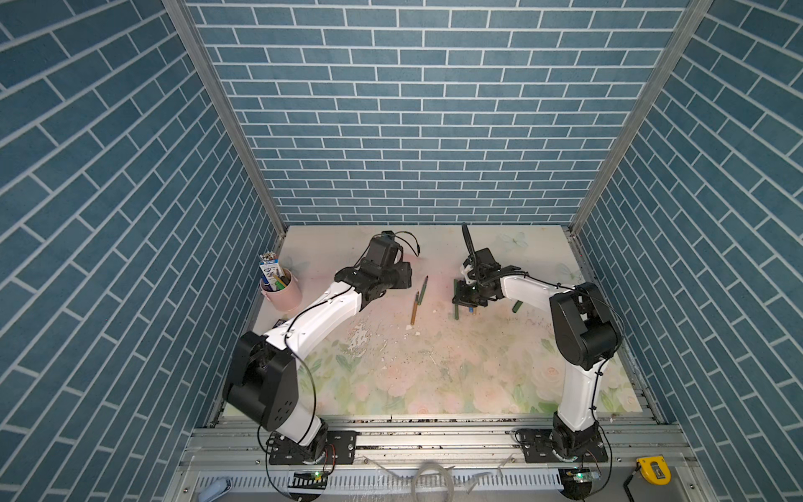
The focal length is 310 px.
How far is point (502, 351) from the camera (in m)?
0.917
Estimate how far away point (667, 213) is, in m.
0.817
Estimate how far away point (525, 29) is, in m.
0.753
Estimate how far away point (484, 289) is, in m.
0.762
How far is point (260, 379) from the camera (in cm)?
46.9
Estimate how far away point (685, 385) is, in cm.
76.7
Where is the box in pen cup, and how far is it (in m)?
(272, 272), 0.891 m
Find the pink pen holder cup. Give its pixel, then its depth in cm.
(287, 298), 95.1 cm
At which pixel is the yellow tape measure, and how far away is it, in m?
(655, 469), 0.706 m
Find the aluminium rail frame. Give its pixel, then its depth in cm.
(400, 457), 74.4 cm
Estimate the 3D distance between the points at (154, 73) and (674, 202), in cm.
126.6
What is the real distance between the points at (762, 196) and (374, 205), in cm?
102.8
